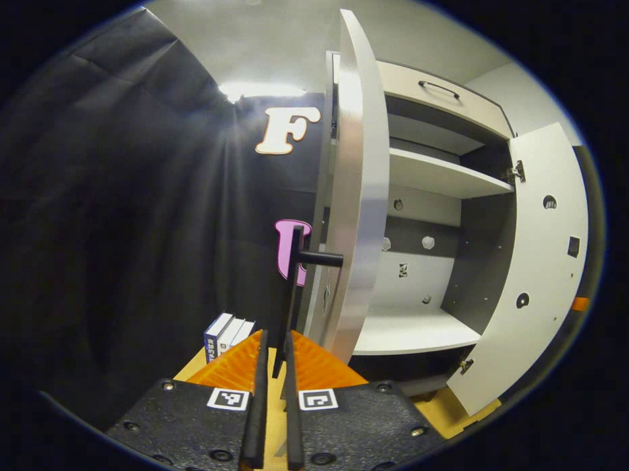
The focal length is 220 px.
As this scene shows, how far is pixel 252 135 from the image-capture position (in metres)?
0.308

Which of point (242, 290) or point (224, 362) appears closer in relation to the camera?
point (224, 362)

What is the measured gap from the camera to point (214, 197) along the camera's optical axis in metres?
0.292

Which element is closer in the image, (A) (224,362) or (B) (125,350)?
(A) (224,362)

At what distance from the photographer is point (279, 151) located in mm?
307

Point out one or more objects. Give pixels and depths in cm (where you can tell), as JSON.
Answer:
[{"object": "grey double-door shoe cabinet", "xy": [443, 194], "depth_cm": 18.9}, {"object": "yellowish wooden table", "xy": [446, 406]}]

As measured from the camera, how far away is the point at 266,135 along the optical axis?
12.11 inches

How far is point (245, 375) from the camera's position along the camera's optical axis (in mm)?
67

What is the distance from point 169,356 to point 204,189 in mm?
311

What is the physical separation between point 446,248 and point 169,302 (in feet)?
1.197

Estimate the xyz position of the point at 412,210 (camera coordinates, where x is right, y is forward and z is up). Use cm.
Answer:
(9.4, 19.0, 2.7)

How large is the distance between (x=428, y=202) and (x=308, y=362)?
18.8cm

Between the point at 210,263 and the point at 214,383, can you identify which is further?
the point at 210,263

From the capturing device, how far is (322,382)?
6.6 cm

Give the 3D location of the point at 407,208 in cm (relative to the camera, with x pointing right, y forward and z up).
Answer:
(8.9, 19.0, 2.9)

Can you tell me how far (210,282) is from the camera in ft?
0.950

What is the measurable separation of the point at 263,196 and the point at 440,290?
276mm

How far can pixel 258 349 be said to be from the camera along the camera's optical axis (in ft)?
0.307
